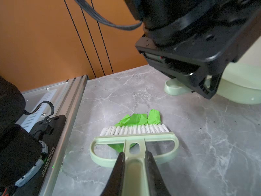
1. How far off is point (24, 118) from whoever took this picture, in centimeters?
30.4 centimeters.
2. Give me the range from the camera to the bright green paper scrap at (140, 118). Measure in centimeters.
21.5 centimeters.
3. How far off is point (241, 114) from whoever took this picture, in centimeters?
18.0 centimeters.
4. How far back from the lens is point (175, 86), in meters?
0.116 meters.
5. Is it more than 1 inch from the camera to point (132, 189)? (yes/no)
Yes.
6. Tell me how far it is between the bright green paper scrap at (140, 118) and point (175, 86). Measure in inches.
4.5 inches.
